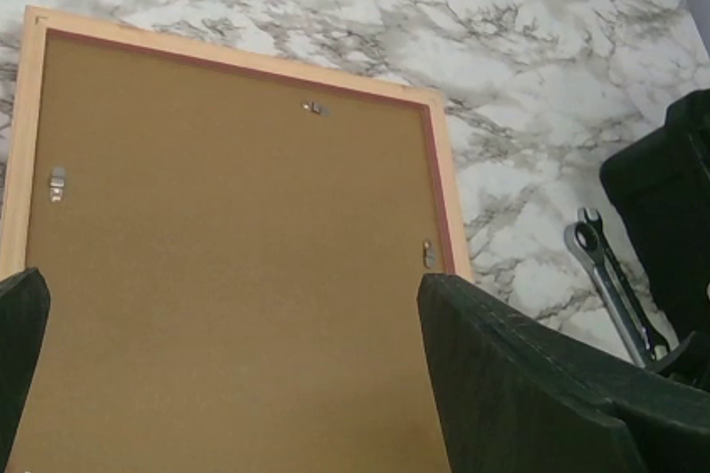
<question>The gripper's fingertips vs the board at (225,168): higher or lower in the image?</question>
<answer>lower</answer>
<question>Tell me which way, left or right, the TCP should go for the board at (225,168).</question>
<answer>left</answer>
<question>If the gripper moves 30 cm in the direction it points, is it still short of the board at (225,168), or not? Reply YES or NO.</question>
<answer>NO</answer>
